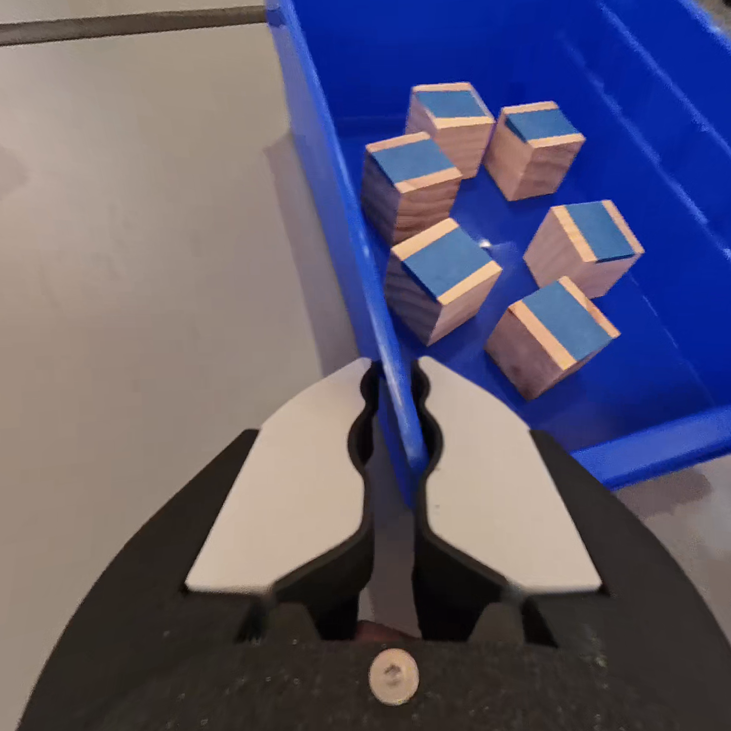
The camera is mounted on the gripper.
For the surface at (222, 553) and the surface at (432, 377), which is farther from the camera?
Answer: surface at (432, 377)
What's the z-distance of the surface at (558, 299) from the camera, in mm? Leave out the unit.
Answer: 192
In this image, which is closer: the surface at (421, 476) or the surface at (366, 196)?
Answer: surface at (421, 476)
Range to the surface at (384, 313), in mm? Leave out the unit.
Answer: 123
Find the real distance, not the image one, between the surface at (366, 196) and the surface at (650, 721). Answer in mm. Leave out the unit.
Answer: 248
what depth is the surface at (650, 721) at
Answer in mm. Leave out the unit.
Answer: 40
